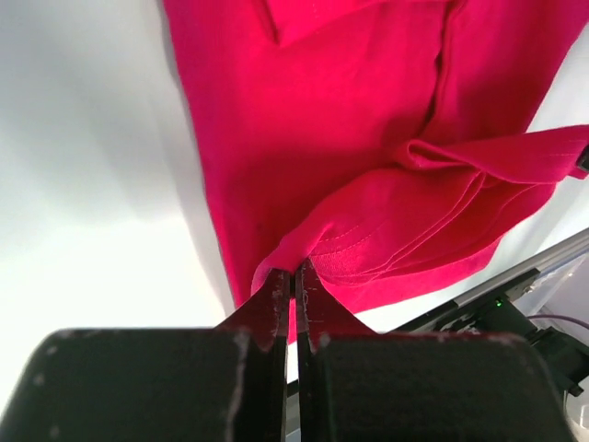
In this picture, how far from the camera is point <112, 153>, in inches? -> Around 5.2in.
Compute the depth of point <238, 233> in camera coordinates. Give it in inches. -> Depth: 6.9in.
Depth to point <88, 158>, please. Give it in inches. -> Maybe 5.1in.
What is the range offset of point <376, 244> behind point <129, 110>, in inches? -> Roughly 2.0in farther from the camera.
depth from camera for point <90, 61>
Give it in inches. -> I'd say 4.3in.
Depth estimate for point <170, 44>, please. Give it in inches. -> Estimated at 4.6in.
